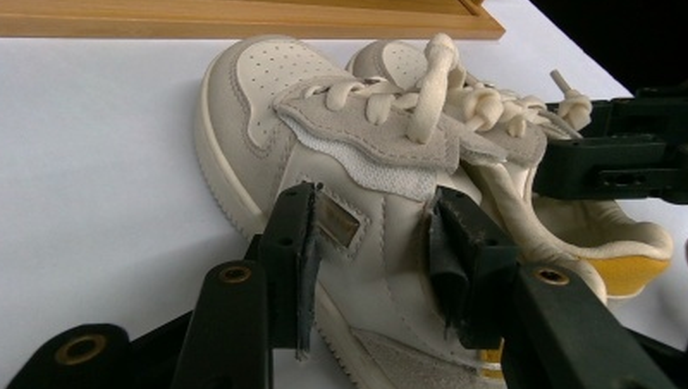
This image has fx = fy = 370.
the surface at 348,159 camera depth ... 9.6 centimetres
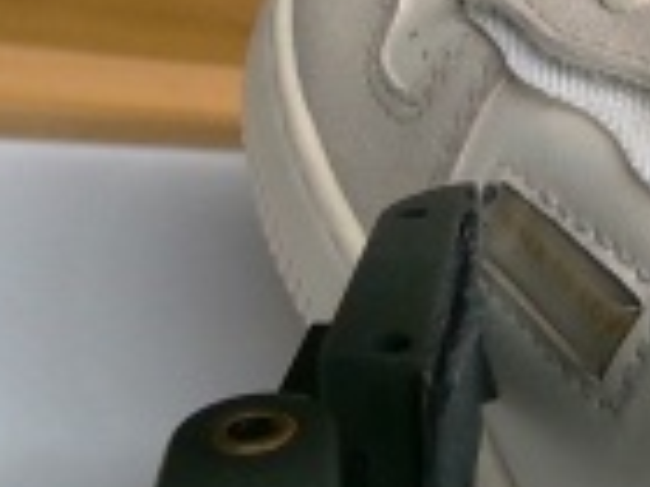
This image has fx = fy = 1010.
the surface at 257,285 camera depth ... 23.0 centimetres
